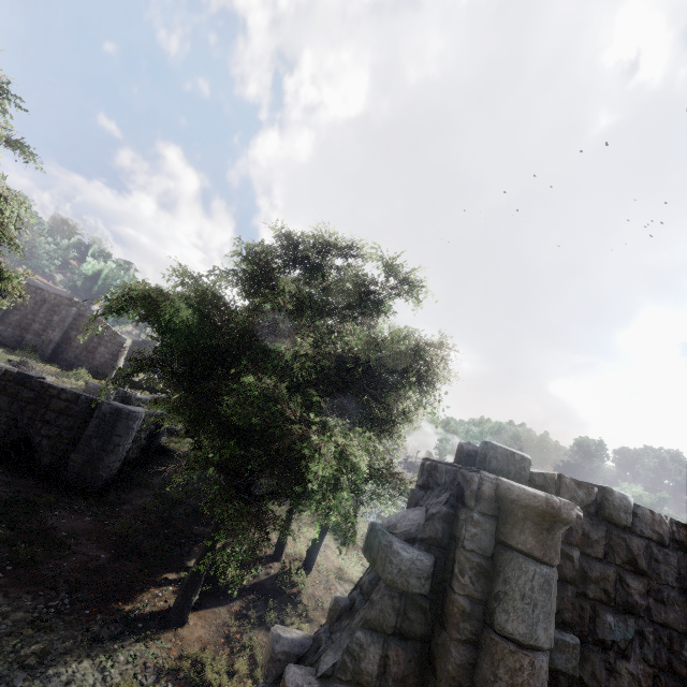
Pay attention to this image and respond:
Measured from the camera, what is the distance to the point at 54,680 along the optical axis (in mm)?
6141

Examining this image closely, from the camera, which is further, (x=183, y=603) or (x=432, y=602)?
(x=183, y=603)

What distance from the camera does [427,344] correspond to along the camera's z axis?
7.00m

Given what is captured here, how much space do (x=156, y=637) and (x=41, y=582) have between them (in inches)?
120

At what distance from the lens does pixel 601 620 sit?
3.70 m

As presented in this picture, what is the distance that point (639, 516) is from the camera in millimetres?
4074

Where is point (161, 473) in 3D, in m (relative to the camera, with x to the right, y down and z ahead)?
(-8.42, 6.03, 15.89)

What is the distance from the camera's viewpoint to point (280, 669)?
3.37 meters

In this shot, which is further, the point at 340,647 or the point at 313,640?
the point at 313,640

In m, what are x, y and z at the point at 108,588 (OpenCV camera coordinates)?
(-5.84, 6.11, 8.55)

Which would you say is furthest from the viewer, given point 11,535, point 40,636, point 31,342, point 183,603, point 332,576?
point 31,342

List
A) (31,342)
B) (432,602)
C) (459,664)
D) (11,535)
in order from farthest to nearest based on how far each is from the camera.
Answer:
(31,342) → (11,535) → (432,602) → (459,664)

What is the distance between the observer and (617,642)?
12.1 feet

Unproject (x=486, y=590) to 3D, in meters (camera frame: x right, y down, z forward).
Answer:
(1.34, 2.32, 3.22)

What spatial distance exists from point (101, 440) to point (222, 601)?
7637 millimetres

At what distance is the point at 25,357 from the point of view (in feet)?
90.3

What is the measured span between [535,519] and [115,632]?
365 inches

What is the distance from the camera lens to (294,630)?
3627 millimetres

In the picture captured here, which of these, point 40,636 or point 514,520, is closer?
point 514,520

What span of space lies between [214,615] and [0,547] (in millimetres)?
5597

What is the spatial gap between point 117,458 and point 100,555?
182 inches

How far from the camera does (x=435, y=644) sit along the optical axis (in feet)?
10.5

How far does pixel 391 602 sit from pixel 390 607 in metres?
0.04
